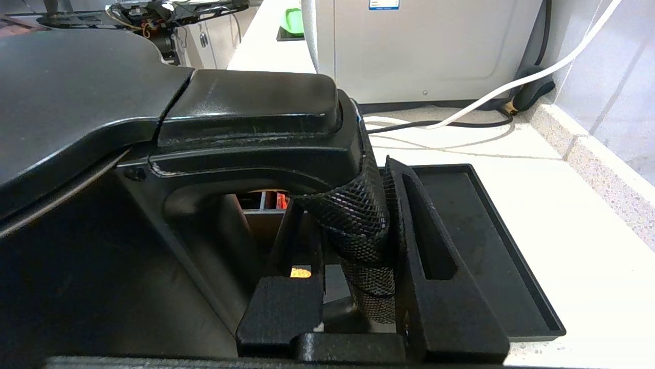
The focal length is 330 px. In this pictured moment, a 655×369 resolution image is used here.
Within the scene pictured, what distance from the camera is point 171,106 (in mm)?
87

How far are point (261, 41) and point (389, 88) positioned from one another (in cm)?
59.1

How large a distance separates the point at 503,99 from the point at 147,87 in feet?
2.038

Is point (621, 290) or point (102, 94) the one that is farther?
point (621, 290)

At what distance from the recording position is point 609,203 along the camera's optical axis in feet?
1.363

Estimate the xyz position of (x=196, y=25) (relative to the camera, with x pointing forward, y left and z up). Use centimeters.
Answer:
(143.5, 57.5, 71.6)

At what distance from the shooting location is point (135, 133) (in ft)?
0.263

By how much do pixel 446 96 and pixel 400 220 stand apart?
1.747 feet

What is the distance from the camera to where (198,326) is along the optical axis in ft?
0.413

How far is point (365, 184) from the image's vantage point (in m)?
0.088

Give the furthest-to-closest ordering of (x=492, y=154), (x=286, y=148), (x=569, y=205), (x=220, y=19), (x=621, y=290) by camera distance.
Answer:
1. (x=220, y=19)
2. (x=492, y=154)
3. (x=569, y=205)
4. (x=621, y=290)
5. (x=286, y=148)

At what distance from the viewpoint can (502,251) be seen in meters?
0.365

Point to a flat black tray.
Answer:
[476,230]

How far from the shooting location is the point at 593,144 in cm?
44.8

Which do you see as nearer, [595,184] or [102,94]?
[102,94]

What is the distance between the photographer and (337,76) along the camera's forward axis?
0.534 metres

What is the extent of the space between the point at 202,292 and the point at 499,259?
0.332m

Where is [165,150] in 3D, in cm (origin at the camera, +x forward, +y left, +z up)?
(8.1, 4.0, 1.0)
